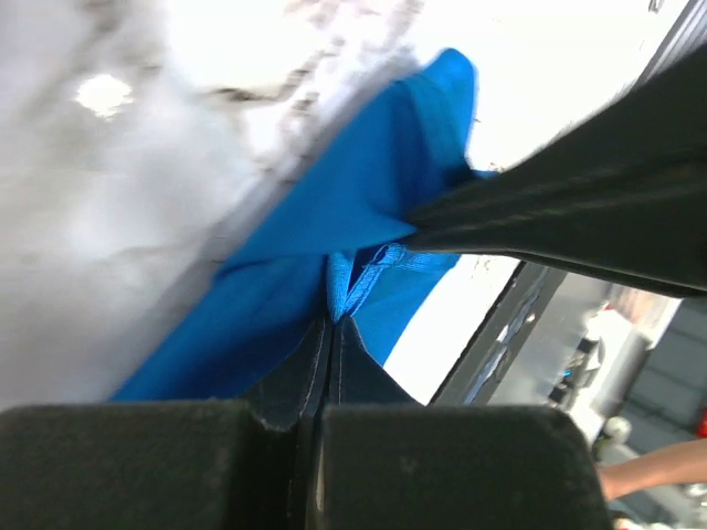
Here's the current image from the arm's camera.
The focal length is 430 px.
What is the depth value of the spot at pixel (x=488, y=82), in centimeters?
18.1 centimeters
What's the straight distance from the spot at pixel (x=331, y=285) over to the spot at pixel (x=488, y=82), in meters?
0.116 meters
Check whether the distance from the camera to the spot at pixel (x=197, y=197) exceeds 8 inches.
No
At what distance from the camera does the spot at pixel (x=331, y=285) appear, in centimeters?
13.3 centimeters
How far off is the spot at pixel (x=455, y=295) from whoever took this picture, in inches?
9.8 inches
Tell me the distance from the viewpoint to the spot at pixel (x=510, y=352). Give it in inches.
15.8 inches
